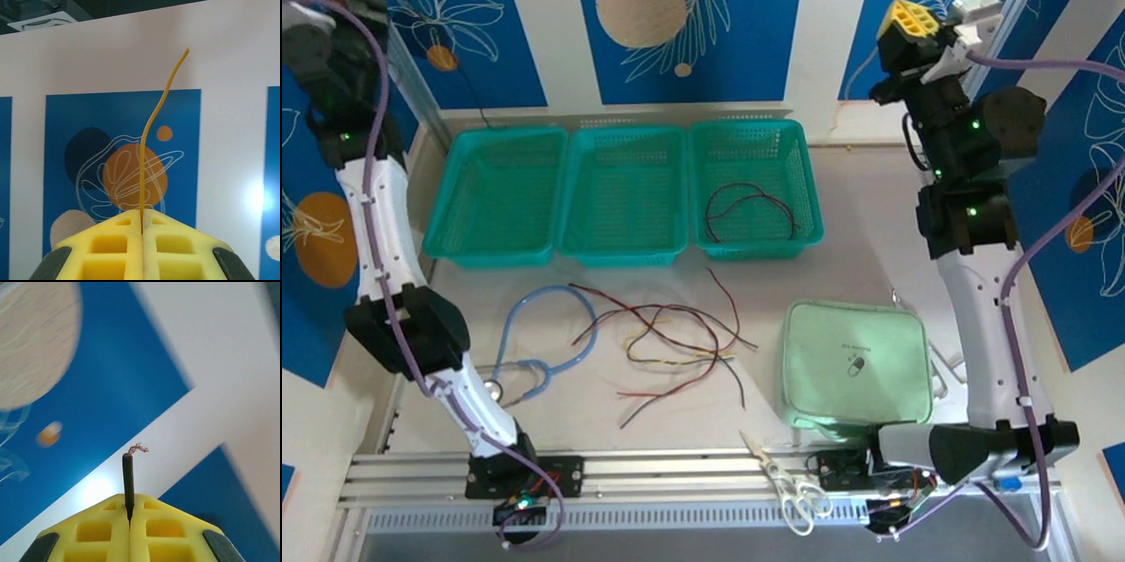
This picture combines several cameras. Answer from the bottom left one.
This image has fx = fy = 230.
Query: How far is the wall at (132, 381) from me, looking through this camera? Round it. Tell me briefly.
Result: The camera is separated from the wall at (132, 381) by 34 centimeters.
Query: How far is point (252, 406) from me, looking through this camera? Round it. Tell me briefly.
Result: The camera is separated from point (252, 406) by 44 centimeters.
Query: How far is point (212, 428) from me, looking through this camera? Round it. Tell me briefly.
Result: The camera is separated from point (212, 428) by 41 centimeters.
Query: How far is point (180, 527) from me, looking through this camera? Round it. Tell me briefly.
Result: The camera is separated from point (180, 527) by 7 centimeters.
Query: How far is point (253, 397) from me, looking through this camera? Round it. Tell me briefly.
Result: The camera is separated from point (253, 397) by 43 centimeters.
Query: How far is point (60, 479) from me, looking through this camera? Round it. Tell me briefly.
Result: The camera is separated from point (60, 479) by 33 centimeters.
